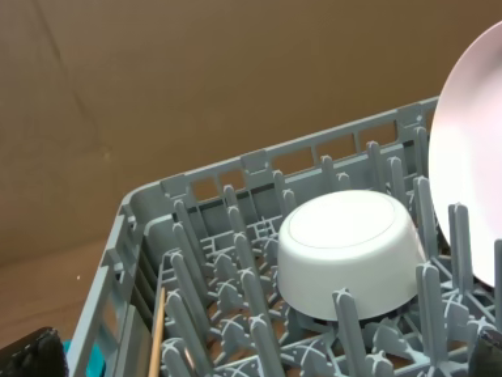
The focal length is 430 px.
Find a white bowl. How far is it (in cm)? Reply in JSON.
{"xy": [349, 241], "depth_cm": 28.5}
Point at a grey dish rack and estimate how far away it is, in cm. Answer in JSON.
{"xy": [192, 248], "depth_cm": 46.1}
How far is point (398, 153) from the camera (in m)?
0.494
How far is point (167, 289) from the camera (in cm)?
44.2
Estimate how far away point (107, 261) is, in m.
0.343
